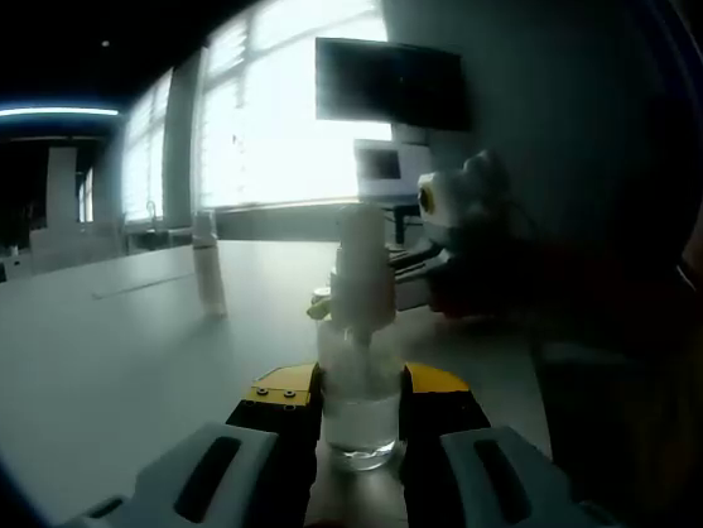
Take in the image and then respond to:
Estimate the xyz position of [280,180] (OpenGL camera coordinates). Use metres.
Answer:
(-0.440, 0.520, -1.584)

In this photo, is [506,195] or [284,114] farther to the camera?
[284,114]

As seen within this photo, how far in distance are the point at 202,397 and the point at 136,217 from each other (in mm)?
3669

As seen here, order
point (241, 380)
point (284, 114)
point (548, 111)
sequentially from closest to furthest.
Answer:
point (241, 380)
point (548, 111)
point (284, 114)

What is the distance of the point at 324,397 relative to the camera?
0.322 ft

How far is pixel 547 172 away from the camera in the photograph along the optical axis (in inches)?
31.34

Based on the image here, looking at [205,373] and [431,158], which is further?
[431,158]

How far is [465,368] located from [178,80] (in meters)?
3.255

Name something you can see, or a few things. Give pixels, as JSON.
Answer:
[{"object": "clear pump bottle", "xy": [361, 393]}]

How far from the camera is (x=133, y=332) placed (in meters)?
0.242

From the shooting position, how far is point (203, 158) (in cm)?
187.7

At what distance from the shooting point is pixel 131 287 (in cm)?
46.9

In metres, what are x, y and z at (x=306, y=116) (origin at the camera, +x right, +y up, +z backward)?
(-0.271, 0.876, -1.429)

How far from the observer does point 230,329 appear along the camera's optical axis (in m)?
0.277

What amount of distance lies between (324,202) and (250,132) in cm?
81.7

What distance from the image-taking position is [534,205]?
2.807 feet

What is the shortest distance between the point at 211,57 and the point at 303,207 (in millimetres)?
1869

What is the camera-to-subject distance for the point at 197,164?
6.303ft
